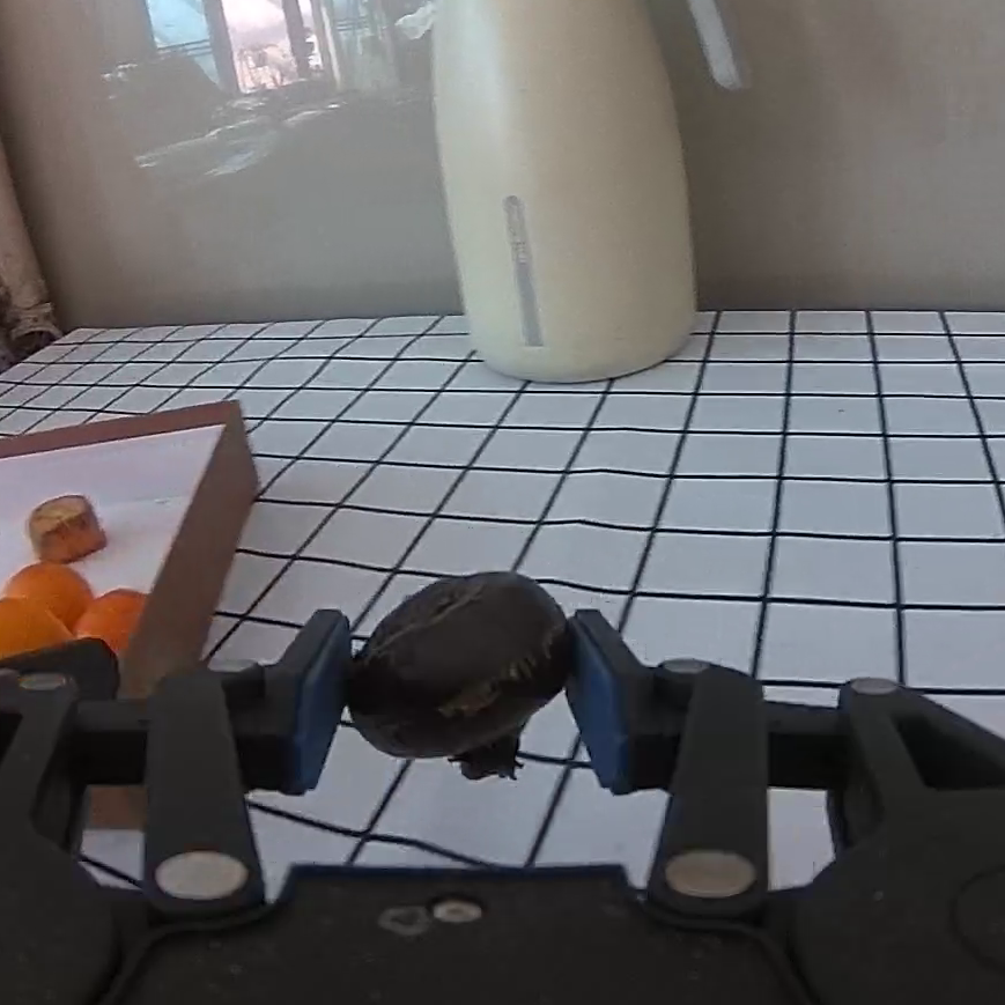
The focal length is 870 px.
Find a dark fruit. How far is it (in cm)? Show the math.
Pixel: (470, 655)
Opposite edges: (410, 757), (513, 573)
Span in the image = √((513 − 410)² + (757 − 573)²) = 211 px
True span ≈ 3.3 cm
Distance = focal length × true span / span in the image = 870 × 3.3 / 211 = 13.6 cm
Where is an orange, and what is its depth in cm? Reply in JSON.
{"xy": [1, 629], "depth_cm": 17.5}
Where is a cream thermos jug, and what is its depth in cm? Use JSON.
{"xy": [553, 96], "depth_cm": 38.7}
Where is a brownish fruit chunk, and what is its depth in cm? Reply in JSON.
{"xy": [65, 530], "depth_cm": 35.3}
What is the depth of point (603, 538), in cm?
32.2
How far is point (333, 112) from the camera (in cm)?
58.1
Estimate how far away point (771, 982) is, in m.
0.045
